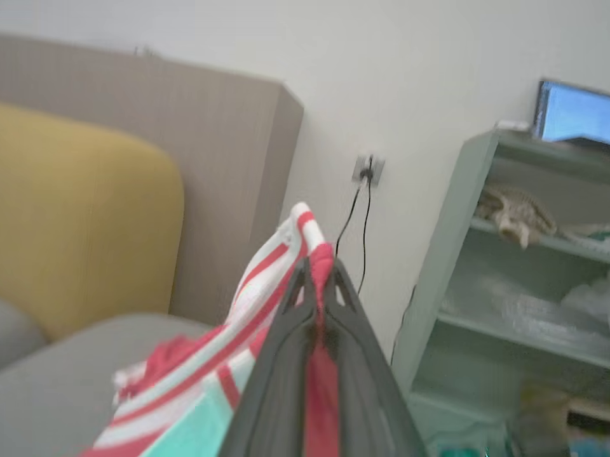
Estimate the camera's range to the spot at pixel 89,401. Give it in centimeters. Roughly 38 cm from the viewpoint.
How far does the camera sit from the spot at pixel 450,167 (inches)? About 37 in from the camera.
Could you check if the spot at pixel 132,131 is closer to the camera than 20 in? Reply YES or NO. NO.
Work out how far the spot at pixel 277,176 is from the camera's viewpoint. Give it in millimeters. The camera is 941 mm from the spot at pixel 277,176.
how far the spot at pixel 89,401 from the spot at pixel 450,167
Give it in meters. Roughly 1.01 m.
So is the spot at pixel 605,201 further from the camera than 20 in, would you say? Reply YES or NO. YES.
